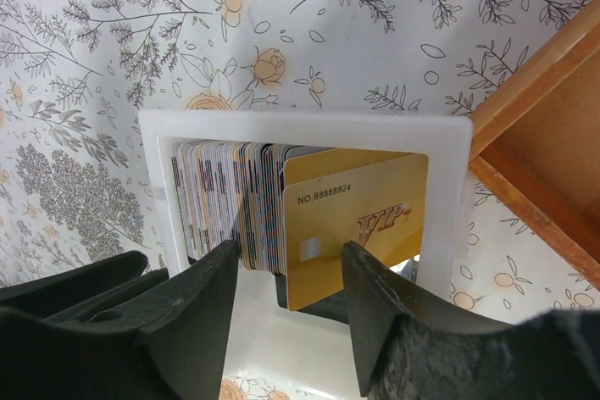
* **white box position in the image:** (302, 125)
